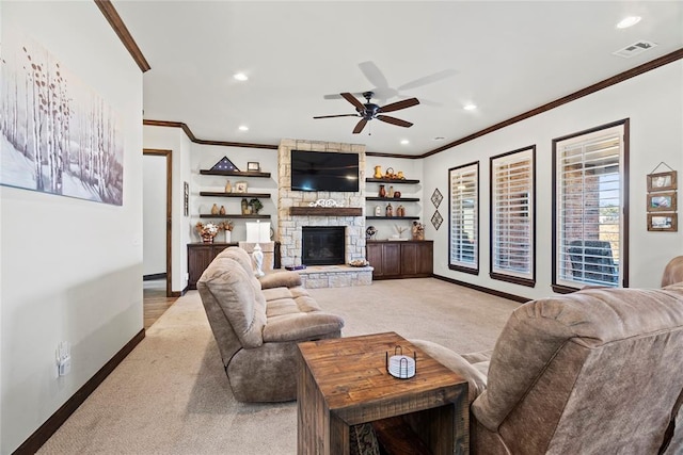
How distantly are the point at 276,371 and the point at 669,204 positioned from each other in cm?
394

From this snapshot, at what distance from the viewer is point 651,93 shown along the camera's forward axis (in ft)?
10.8

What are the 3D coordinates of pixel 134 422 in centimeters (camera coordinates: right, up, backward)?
(-125, -118, -195)

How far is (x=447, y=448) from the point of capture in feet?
3.72

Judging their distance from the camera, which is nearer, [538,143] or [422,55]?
[422,55]

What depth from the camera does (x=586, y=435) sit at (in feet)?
3.02

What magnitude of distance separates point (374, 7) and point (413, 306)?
3.70 m

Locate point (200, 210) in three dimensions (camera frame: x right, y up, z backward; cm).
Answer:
(-280, 34, -638)

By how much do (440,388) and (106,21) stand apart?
332 centimetres

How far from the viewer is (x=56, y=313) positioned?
1.87 meters

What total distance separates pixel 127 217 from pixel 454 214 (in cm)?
556

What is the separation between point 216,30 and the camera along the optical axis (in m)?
2.73

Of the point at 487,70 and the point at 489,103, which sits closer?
the point at 487,70

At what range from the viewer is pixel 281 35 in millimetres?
2799

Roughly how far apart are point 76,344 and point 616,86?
555 centimetres

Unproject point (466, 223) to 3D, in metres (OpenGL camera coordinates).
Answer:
(2.40, 0.08, -6.17)

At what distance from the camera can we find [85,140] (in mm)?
2158

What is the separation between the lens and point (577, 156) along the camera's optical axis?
4094mm

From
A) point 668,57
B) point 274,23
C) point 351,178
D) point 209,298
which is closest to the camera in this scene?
point 209,298

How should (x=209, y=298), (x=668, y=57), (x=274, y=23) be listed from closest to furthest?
1. (x=209, y=298)
2. (x=274, y=23)
3. (x=668, y=57)

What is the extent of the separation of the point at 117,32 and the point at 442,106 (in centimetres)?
372

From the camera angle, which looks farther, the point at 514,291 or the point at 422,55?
the point at 514,291

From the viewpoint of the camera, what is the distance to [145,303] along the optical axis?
4.87 m
